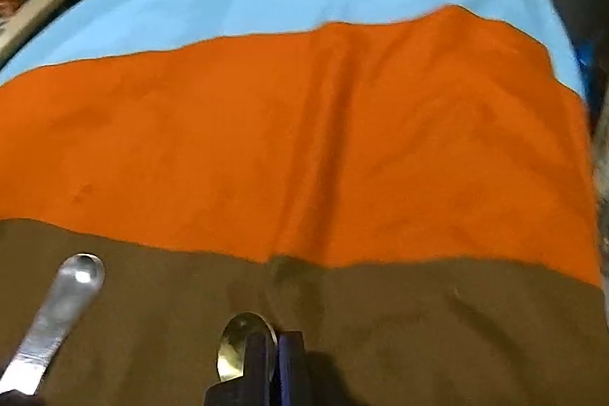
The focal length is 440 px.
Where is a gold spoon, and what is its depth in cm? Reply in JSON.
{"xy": [231, 350], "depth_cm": 14.1}
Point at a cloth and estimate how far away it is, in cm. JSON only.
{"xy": [386, 189], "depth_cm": 17.0}
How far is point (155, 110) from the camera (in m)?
0.249
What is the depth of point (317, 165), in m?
0.185
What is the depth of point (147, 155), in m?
0.228
